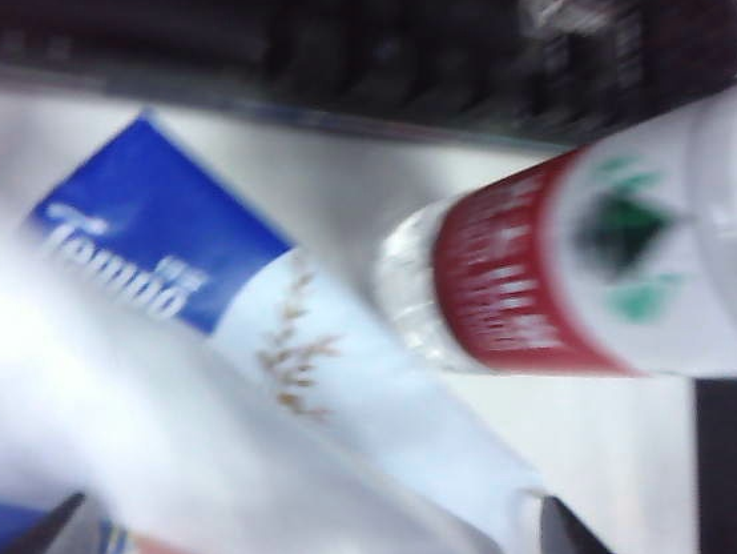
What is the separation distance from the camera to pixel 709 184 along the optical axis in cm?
11.4

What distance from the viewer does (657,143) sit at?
0.130m

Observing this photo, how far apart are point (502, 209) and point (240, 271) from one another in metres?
0.076

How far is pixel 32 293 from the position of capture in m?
0.165

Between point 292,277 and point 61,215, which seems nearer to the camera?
point 61,215

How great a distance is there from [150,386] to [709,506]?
27.6cm

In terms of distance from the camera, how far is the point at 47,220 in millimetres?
119

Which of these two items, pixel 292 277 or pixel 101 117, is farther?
pixel 101 117

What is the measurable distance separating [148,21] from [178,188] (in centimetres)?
5.8

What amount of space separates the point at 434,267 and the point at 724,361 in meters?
0.086

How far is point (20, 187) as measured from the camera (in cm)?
16.7

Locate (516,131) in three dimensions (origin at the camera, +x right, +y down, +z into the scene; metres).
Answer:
(0.057, -0.056, 0.229)

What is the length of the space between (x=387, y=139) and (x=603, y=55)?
0.318ft

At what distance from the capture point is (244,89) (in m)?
0.181

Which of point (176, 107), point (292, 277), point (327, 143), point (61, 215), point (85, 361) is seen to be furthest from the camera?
point (327, 143)

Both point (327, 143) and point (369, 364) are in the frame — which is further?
point (327, 143)

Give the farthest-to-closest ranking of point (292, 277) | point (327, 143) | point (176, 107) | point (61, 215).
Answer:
point (327, 143) → point (176, 107) → point (292, 277) → point (61, 215)

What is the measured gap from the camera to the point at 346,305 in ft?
0.483

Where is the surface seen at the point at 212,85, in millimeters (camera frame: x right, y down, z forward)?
(-46, -56, 177)

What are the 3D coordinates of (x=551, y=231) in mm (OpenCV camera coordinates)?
(45, -11, 147)

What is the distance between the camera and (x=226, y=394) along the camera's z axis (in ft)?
0.615

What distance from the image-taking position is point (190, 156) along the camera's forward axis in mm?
134

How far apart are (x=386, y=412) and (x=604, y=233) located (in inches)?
2.53
